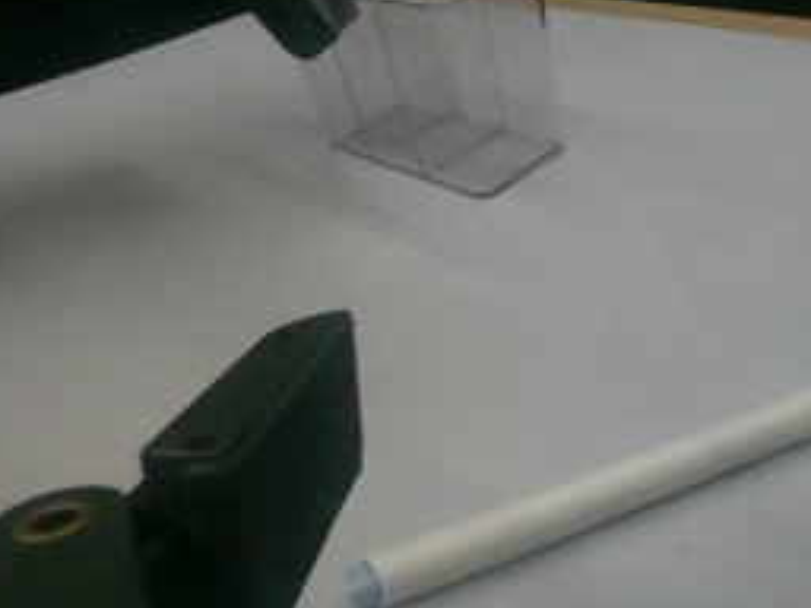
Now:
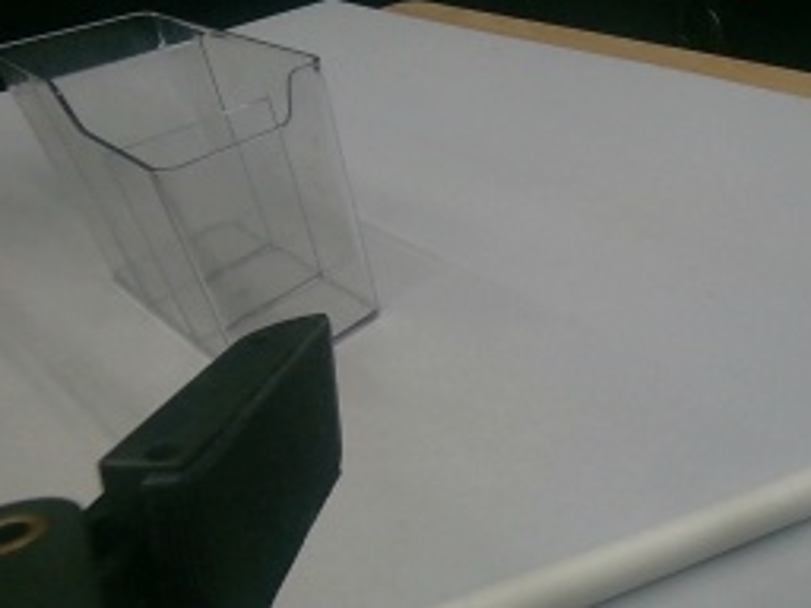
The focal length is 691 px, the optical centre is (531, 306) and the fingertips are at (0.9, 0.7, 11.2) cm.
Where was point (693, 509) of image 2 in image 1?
[690, 436]
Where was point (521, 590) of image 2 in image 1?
[515, 514]
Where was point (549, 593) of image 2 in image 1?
[543, 517]
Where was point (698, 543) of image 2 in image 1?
[693, 464]
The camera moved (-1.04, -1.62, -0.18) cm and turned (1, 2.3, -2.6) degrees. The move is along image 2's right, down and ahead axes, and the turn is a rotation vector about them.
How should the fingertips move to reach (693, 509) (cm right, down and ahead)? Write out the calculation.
In image 1: (690, 436)
Lens distortion: small
Without the rotation = (690, 436) rotated by (-1, -2.3, 2.6) degrees = (655, 454)
Disparity in y = 454 - 509 = -55 px
Pixels from centre = 454 - 306 = 148 px
Depth = (focal length * move down - pixels from centre * move ahead) / disparity = (691 * (-1.62) - 148 * (-0.18)) / (-55) = (-1119.42 - (-26.64)) / (-55) = -1092.78 / (-55) = 19.9 cm
Right of the camera = (x - centre x) * depth / focal length = (693 - 531) * 19.9 / 691 = 4.7 cm
Down from the camera = (y - centre y) * depth / focal length = (509 - 306) * 19.9 / 691 = 5.8 cm
Offset = (right, down, depth) - fingertips = (4.7, 5.8, 19.9) - (0.9, 0.7, 11.2) = (3.8, 5.1, 8.7) cm
Would the fingertips close on that exact spot? no
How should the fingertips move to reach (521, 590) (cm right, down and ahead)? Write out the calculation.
In image 1: (515, 514)
Lens distortion: small
Without the rotation = (515, 514) rotated by (-1, -2.3, 2.6) degrees = (477, 526)
Disparity in y = 526 - 590 = -64 px
Pixels from centre = 526 - 306 = 220 px
Depth = (focal length * move down - pixels from centre * move ahead) / disparity = (691 * (-1.62) - 220 * (-0.18)) / (-64) = (-1119.42 - (-39.6)) / (-64) = -1079.82 / (-64) = 16.9 cm
Right of the camera = (x - centre x) * depth / focal length = (521 - 531) * 16.9 / 691 = -0.2 cm
Down from the camera = (y - centre y) * depth / focal length = (590 - 306) * 16.9 / 691 = 6.9 cm
Offset = (right, down, depth) - fingertips = (-0.2, 6.9, 16.9) - (0.9, 0.7, 11.2) = (-1.1, 6.2, 5.7) cm
Would the fingertips close on that exact spot? no
